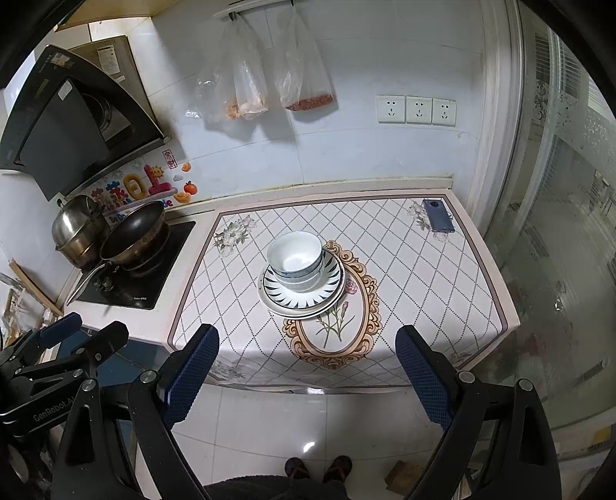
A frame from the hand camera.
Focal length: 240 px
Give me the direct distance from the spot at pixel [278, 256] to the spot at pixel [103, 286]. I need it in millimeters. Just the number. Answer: 802
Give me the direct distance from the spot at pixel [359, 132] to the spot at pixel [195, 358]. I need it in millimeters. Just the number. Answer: 746
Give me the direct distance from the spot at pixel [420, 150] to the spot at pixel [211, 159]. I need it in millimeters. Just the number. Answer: 721
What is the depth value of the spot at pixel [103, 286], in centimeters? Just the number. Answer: 71.0
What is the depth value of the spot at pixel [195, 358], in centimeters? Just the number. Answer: 8.8
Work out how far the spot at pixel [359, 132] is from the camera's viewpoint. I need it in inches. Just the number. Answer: 25.7
